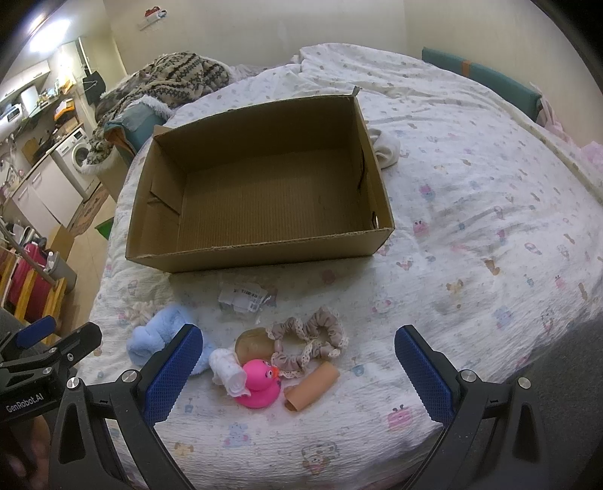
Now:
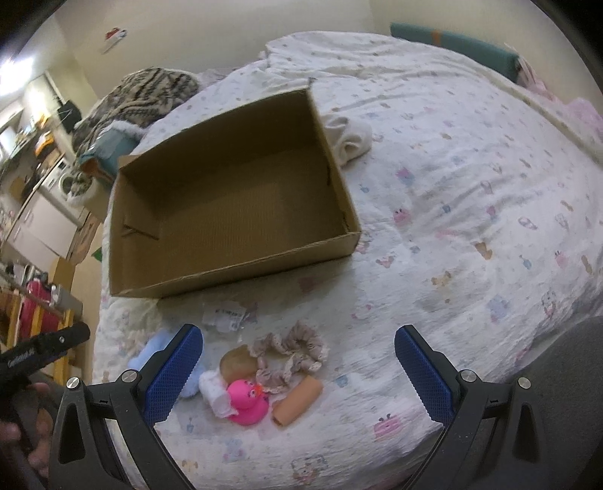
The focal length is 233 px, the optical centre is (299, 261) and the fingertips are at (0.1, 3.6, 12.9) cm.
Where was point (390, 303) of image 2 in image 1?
[408, 301]
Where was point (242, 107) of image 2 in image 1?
[278, 102]
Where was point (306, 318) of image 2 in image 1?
[329, 306]
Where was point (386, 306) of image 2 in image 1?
[405, 304]
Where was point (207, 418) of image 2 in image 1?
[210, 400]
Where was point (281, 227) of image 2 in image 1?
[308, 220]
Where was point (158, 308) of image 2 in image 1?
[170, 282]
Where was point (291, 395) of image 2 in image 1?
[306, 381]
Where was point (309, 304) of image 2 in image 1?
[331, 295]
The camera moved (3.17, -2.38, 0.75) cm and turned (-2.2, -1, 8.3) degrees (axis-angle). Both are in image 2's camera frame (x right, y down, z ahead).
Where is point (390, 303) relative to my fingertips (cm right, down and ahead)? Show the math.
Match in image 1: (408, 301)
Lens distortion: small
Without the rotation = (408, 301) rotated by (2.2, 1, -8.3) degrees = (416, 276)
Disparity in y = 276 - 303 = -27 px
Pixels from centre = 276 - 261 = 15 px
Depth = (focal length · move down - pixels from centre · move ahead) / disparity = (233 · (-2.38) - 15 · 0.75) / (-27) = (-554.54 - 11.25) / (-27) = -565.79 / (-27) = 21.0 cm
Right of the camera ≈ 8.7 cm
Down from the camera ≈ 4.0 cm
From the fingertips = (right, down, depth) - fingertips = (8.7, 4.0, 21.0) - (0.1, 3.6, 12.9) = (8.6, 0.4, 8.1) cm
Between the fingers? no
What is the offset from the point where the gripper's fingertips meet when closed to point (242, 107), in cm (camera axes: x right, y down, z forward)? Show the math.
Match in image 1: (278, 102)
Lens distortion: too large to triangulate
Depth by eye ≈ 21.9 cm
Right of the camera ≈ -6.7 cm
Down from the camera ≈ -17.7 cm
From the fingertips = (right, down, depth) - fingertips = (-6.7, -17.7, 21.9) - (0.1, 3.6, 12.9) = (-6.8, -21.3, 9.0) cm
Between the fingers? no
